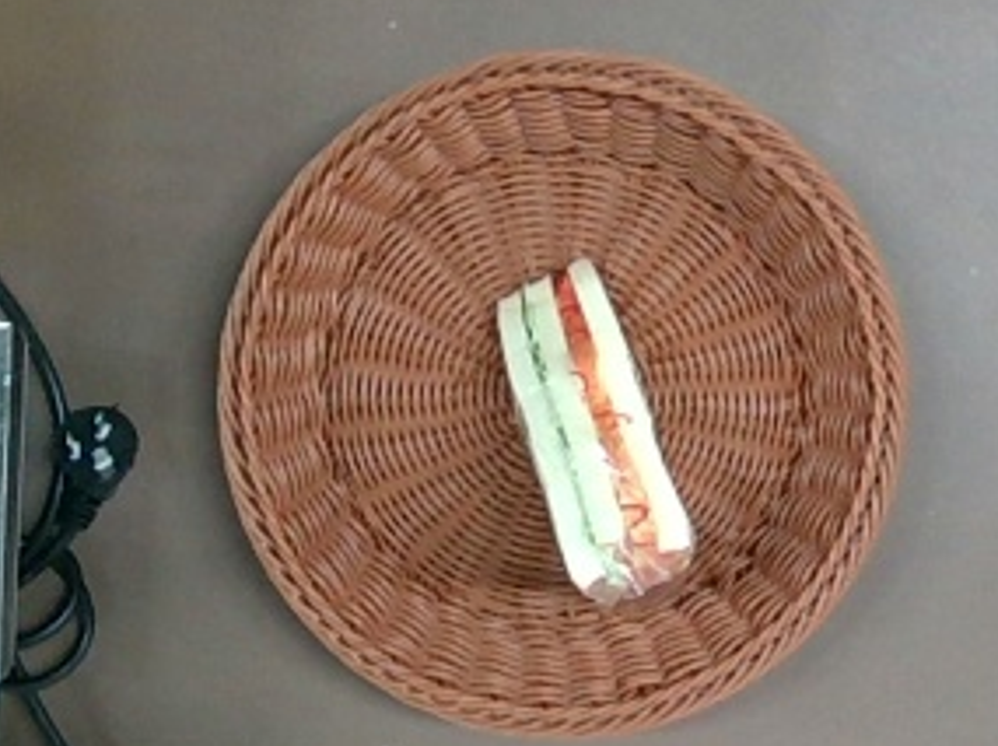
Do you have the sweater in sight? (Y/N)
N
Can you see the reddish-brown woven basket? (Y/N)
Y
